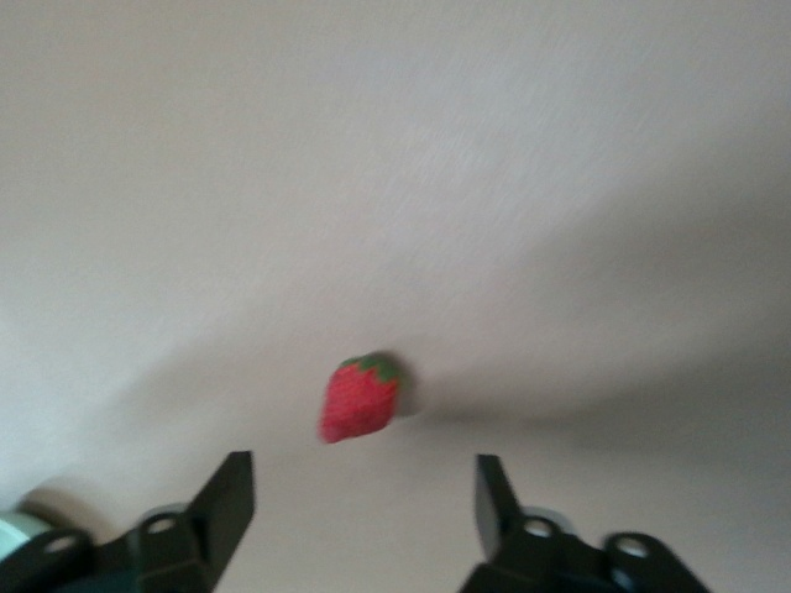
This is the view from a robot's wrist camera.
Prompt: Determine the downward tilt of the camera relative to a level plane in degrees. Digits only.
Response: 62

